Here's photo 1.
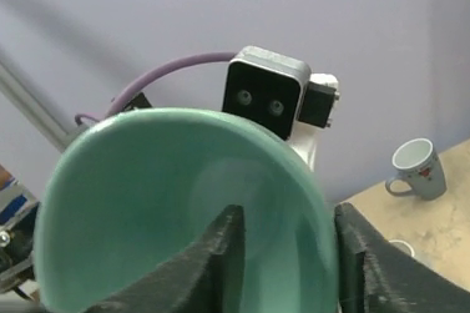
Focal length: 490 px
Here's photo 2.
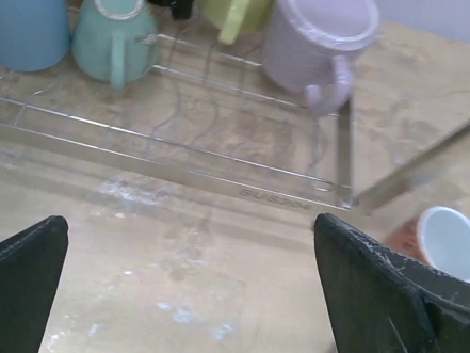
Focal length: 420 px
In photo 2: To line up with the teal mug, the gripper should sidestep left.
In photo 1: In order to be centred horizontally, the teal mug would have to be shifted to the right.
